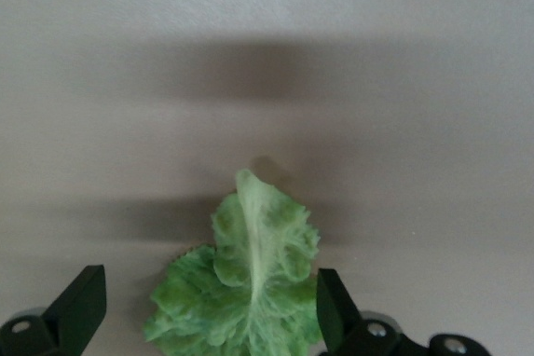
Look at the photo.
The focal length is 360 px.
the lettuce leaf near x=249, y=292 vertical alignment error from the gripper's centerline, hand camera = Down by 32 mm.
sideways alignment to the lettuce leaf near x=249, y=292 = Right by 18 mm.
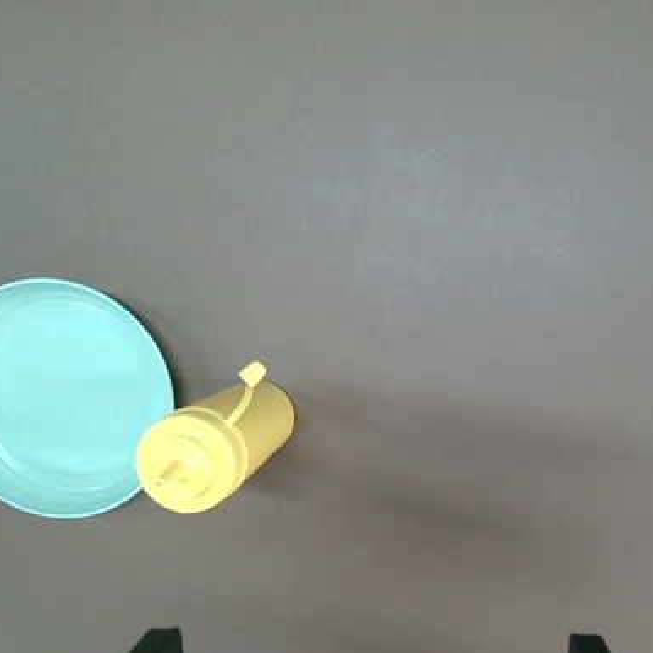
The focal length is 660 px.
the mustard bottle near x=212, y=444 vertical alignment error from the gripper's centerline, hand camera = Up by 12 mm.
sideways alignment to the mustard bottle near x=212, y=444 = Left by 114 mm.
